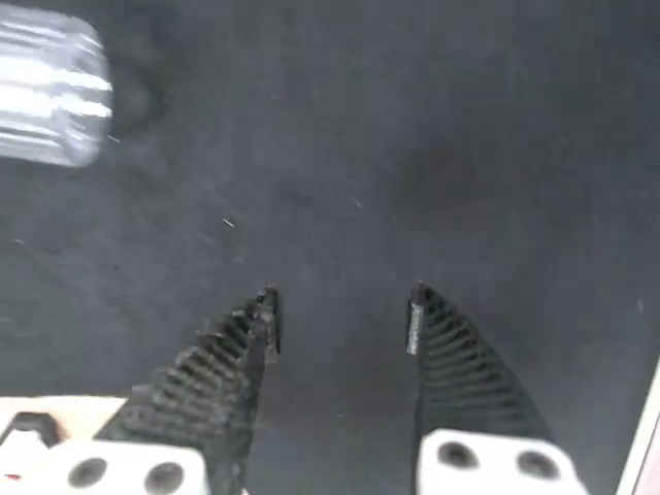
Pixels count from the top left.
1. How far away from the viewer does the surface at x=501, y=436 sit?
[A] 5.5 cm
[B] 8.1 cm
[B] 8.1 cm
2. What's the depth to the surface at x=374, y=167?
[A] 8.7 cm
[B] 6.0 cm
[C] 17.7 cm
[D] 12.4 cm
[C] 17.7 cm
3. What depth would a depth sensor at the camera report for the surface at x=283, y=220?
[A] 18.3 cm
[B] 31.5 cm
[A] 18.3 cm
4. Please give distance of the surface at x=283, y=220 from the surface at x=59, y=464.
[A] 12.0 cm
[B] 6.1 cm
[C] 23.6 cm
[A] 12.0 cm
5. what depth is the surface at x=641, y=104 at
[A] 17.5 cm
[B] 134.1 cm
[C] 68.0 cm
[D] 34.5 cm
[A] 17.5 cm
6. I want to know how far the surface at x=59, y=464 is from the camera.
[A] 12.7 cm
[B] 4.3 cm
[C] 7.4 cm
[C] 7.4 cm
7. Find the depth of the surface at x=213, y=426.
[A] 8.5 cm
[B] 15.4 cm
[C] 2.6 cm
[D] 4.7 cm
[A] 8.5 cm
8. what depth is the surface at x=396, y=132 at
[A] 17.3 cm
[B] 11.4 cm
[A] 17.3 cm
